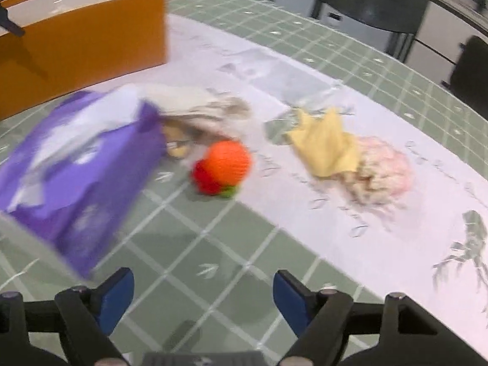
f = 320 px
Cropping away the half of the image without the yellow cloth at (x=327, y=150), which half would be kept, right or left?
right
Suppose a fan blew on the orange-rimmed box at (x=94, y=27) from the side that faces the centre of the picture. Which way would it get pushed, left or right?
left
